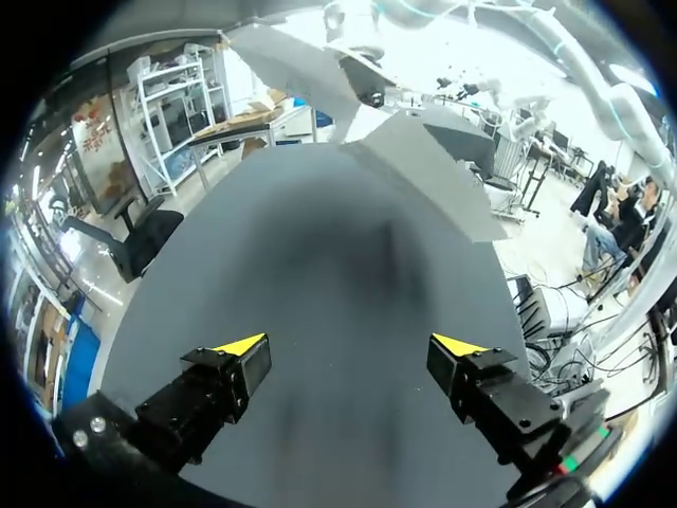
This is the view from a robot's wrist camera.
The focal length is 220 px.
Relative to the spot at (371, 264), the spot at (437, 137) is further back by 0.667 meters.
Relative to the spot at (218, 231), the spot at (207, 209) is further back by 0.063 meters.
Relative to the spot at (435, 438), the spot at (471, 318) is further back by 0.098 meters.
The camera depth at the spot at (306, 343) is 0.258 meters.
The spot at (471, 318) and the spot at (371, 264) are 0.170 meters apart.
The straight-line distance between the spot at (306, 343) and the spot at (435, 438) is 0.194 meters.
The distance separating the spot at (437, 137) and the spot at (218, 231) is roughly 1.146 meters.
